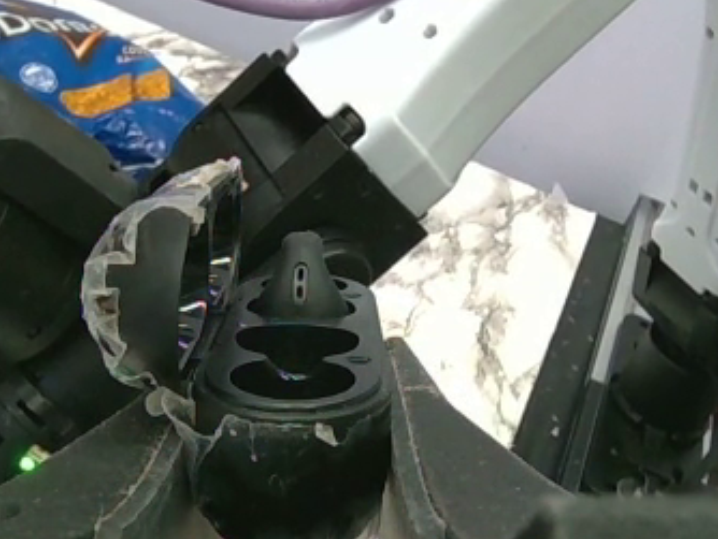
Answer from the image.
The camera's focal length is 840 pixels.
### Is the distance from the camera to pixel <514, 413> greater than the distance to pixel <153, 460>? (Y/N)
Y

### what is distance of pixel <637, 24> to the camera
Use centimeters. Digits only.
74.3

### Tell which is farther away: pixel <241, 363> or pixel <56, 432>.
pixel <56, 432>

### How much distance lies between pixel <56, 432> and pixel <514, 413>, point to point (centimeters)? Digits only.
36.2

